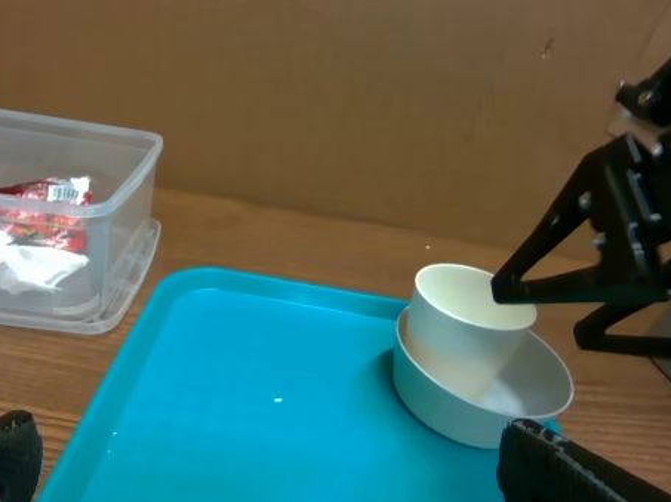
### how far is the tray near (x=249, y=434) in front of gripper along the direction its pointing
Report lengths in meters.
0.152

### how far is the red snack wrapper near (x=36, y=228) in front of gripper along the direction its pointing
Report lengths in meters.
0.229

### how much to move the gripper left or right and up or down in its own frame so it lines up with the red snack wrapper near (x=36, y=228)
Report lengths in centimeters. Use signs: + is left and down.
(15.8, 4.5)

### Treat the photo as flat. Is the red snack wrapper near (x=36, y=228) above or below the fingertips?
above

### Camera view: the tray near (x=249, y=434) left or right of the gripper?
left

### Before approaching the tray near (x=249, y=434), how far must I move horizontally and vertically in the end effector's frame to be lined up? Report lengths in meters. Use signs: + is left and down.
(0.014, 0.152)

